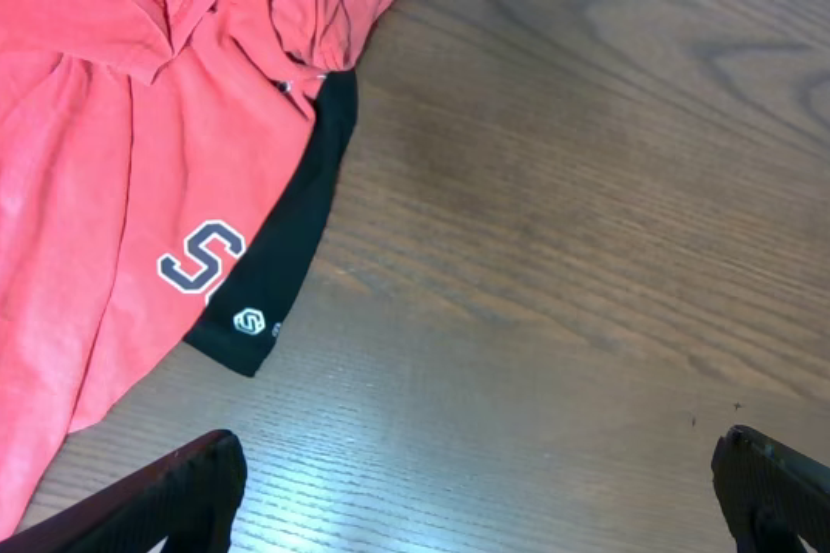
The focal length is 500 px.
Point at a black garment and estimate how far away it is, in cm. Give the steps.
Location: (235, 329)
Edges: (218, 360), (356, 108)
Apparent span = sqrt((356 - 218)^2 + (360 - 108)^2) = 287 px
True span ≈ 19.2 cm
Depth = focal length * true span / apparent span = 500 * 19.2 / 287 = 33.4 cm
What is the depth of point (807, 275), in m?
0.40
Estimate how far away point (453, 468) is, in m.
0.35
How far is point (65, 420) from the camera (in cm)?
29.9
